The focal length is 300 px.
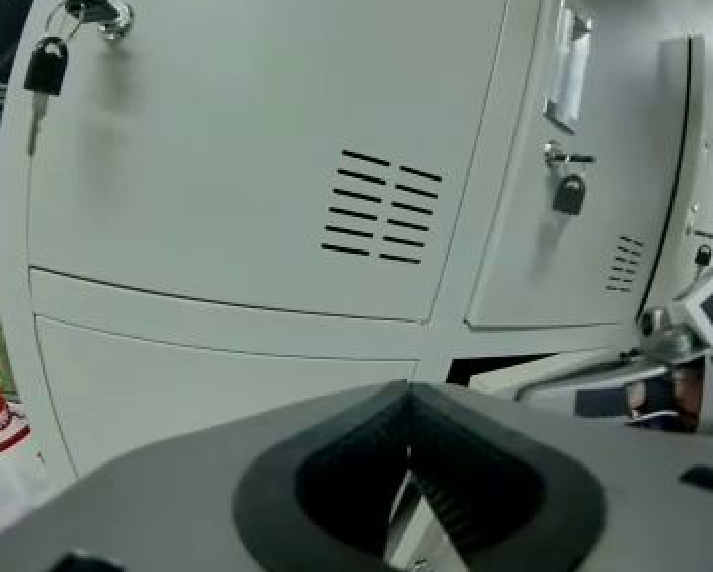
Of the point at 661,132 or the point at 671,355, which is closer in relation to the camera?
the point at 671,355

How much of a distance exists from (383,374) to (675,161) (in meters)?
0.43

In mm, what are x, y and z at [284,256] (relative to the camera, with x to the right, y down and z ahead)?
(-41, -16, 174)

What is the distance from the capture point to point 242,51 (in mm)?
128

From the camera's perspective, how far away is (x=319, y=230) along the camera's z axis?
173mm

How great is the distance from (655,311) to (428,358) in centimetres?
18.1

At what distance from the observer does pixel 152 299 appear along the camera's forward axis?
0.542 feet

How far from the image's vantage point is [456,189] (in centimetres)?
18.4

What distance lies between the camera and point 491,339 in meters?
0.24

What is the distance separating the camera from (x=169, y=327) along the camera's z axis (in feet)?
0.57

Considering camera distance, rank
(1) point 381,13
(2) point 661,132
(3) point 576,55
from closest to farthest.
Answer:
(1) point 381,13
(3) point 576,55
(2) point 661,132

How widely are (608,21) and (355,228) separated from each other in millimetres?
303

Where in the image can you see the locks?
[118,21]

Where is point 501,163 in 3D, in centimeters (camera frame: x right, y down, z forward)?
(9.9, -8.3, 18.4)

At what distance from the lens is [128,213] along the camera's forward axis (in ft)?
0.48

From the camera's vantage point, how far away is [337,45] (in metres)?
0.14

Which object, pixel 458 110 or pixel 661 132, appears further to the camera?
pixel 661 132

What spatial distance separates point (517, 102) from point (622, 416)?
0.743 ft
